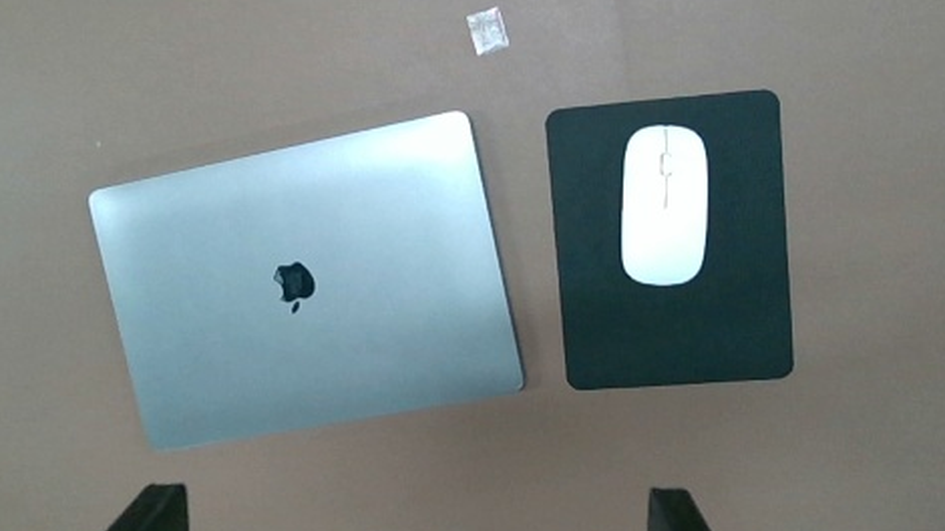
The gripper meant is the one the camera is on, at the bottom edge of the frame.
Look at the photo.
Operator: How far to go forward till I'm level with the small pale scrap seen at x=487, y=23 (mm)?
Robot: 412 mm ahead.
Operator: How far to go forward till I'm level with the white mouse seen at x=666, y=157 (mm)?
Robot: 395 mm ahead.
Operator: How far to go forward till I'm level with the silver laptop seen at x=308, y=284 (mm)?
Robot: 416 mm ahead.
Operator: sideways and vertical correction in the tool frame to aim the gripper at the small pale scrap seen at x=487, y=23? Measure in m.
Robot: To line the gripper up with the small pale scrap seen at x=487, y=23 in its own frame, it should move 0.023 m right and 0.162 m up.
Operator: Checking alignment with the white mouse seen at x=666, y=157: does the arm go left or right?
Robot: Hmm, right.
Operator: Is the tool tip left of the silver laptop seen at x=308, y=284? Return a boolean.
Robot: false
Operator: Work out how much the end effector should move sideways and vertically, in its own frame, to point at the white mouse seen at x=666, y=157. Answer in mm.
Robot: Aligning the claw with the white mouse seen at x=666, y=157 in the gripper's own frame takes 149 mm right and 66 mm up.
